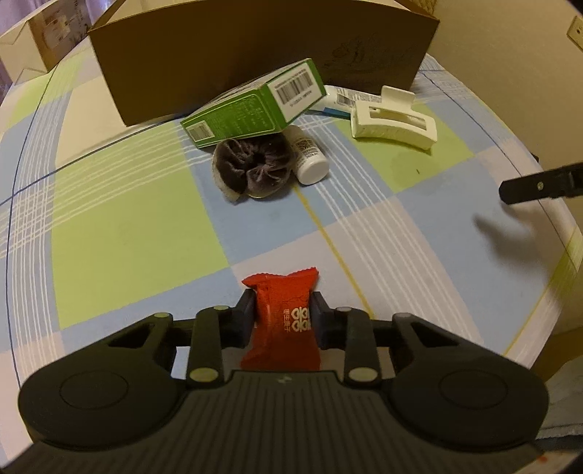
camera to the red snack packet at pixel [288, 292] distance pls
Measure in m. Round it. Format: JSON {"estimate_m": 0.15}
Give the depth of the surface at [320, 39] relative to the camera. Measure in m. Round it. Format: JSON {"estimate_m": 0.21}
I want to know how far the green box at pixel [251, 106] is from the camera. Measure in m. Round it. Format: JSON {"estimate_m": 0.15}
The checked tablecloth at pixel [109, 219] nearer to the lens than the surface at [405, 325]? Format: JSON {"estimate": false}
is the dark scrunchie at pixel [251, 170] closer than 0.4 meters to the camera
Format: JSON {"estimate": true}
Would you say the small white bottle at pixel [310, 157] lies more than 0.5 meters from where the camera is? Format: JSON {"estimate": false}
Which object, the surface at [263, 21] or the surface at [475, 143], has more distance to the camera? Format: JSON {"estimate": "surface at [475, 143]"}
